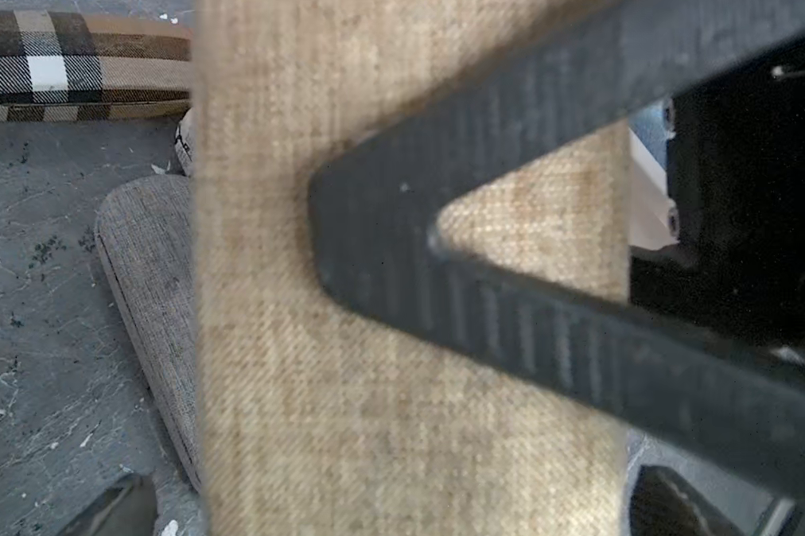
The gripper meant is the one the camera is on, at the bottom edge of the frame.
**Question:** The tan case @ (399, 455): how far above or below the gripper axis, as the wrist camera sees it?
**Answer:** Just 3.1 cm up.

